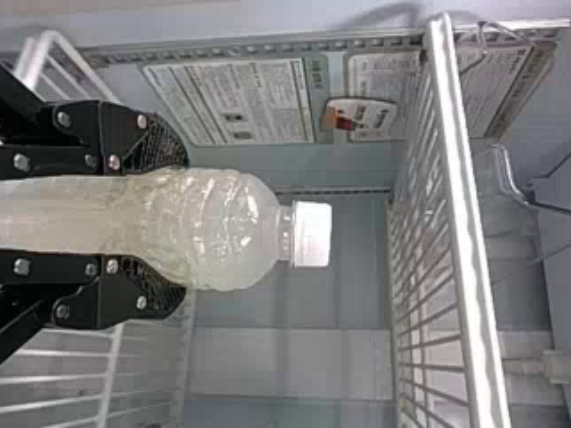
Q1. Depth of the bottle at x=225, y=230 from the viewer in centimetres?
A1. The range from the camera to the bottle at x=225, y=230 is 17.0 cm.

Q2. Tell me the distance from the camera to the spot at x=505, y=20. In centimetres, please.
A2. Looking through the camera, the spot at x=505, y=20 is about 26.8 cm away.

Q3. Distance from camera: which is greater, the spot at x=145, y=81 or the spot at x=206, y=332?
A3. Ranking the spot at x=145, y=81 and the spot at x=206, y=332 by depth, the farther comes out as the spot at x=206, y=332.

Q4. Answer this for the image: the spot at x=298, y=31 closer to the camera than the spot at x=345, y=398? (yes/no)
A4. yes

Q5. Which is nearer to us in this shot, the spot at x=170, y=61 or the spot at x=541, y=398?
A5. Comparing the spot at x=170, y=61 with the spot at x=541, y=398, the nearer to the camera is the spot at x=170, y=61.

